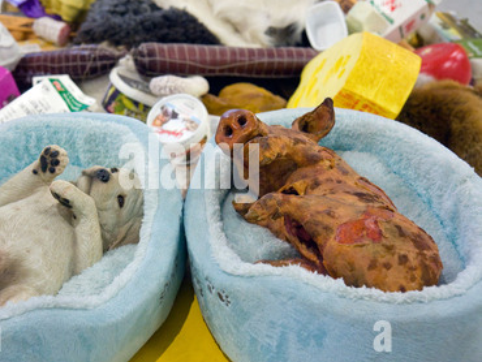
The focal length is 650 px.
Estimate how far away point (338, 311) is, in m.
0.71
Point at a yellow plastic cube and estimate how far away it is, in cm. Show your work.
Pixel: (360, 76)
Edges: (298, 85), (420, 68)
Size in pixels = √((420 - 298)² + (85 - 68)²) = 123 px
Physical size ≈ 19.1 cm
Depth = focal length × physical size / size in pixels = 650 × 19.1 / 123 = 100.9 cm
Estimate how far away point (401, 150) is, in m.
0.91
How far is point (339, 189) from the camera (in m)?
0.76
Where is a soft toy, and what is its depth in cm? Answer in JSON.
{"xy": [33, 236], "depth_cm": 80.7}
